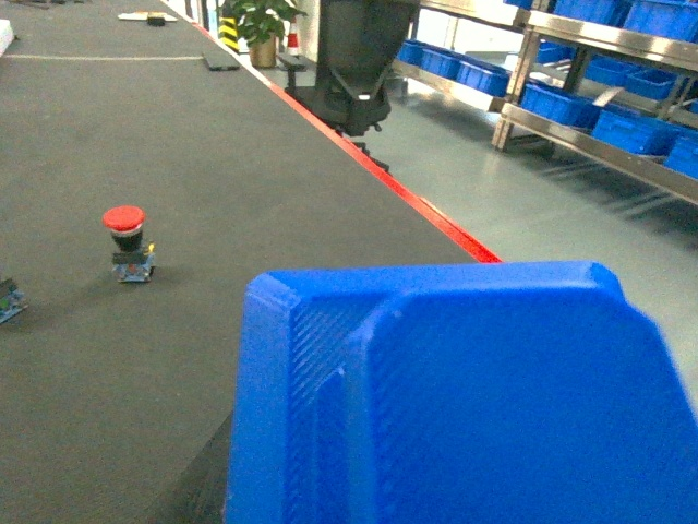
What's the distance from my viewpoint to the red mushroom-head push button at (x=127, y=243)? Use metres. 0.454
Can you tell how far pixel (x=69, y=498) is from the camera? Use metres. 0.302
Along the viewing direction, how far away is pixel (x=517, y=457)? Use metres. 0.056
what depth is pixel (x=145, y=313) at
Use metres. 0.447
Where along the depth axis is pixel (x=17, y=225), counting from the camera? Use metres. 0.551
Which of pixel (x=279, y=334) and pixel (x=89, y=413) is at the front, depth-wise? pixel (x=279, y=334)
